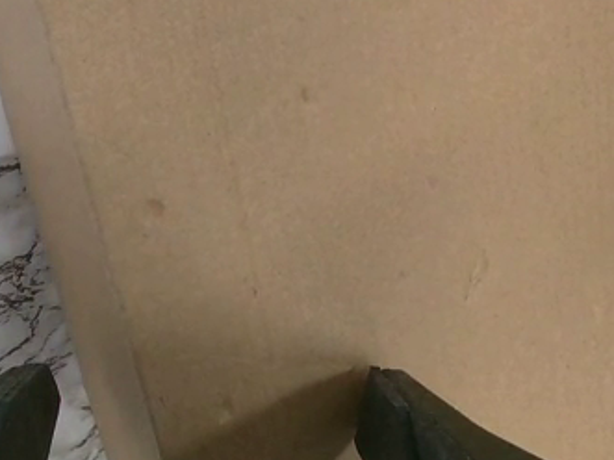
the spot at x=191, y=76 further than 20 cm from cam no
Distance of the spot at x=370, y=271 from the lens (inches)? approx. 5.6 in
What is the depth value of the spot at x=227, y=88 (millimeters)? approx. 122 mm
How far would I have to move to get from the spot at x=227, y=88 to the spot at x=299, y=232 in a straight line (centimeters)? approx. 2.9 cm
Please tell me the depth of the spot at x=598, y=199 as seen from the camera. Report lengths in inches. approx. 6.8 in
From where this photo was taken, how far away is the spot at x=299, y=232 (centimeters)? approx. 13.4 cm
